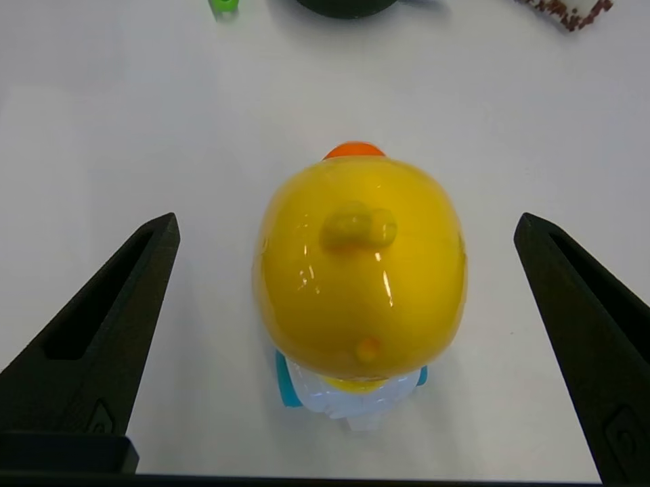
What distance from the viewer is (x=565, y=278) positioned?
0.10 meters

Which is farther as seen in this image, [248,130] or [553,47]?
[553,47]

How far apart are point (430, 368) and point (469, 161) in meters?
0.11

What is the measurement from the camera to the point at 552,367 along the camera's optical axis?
0.21 metres

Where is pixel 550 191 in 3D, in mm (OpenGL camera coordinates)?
(122, 28, -243)

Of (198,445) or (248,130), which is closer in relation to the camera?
(198,445)

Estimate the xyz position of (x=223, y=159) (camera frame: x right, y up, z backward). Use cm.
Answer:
(-5.3, 4.4, -22.9)

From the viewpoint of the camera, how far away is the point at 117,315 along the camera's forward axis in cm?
8.5

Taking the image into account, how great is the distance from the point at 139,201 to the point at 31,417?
167 millimetres

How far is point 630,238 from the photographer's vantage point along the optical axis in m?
0.24

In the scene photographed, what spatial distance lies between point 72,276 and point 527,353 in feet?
0.72

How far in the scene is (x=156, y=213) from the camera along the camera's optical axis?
216 mm

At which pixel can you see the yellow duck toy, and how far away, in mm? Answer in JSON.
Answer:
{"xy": [359, 271], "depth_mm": 89}

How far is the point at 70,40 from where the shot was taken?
0.24 m

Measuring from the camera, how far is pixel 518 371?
212mm

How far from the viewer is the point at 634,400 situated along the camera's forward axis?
0.08 m

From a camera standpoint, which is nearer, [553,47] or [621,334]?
[621,334]

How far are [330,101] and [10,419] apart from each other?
217mm
